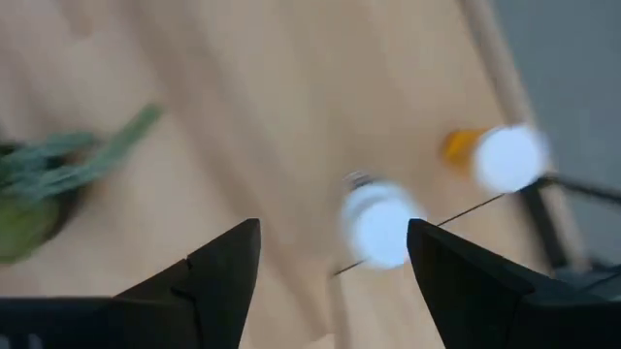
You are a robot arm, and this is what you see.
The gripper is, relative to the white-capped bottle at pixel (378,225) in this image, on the left.
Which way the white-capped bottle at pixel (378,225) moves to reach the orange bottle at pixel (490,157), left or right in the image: right.
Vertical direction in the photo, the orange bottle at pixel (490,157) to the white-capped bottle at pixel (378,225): down.
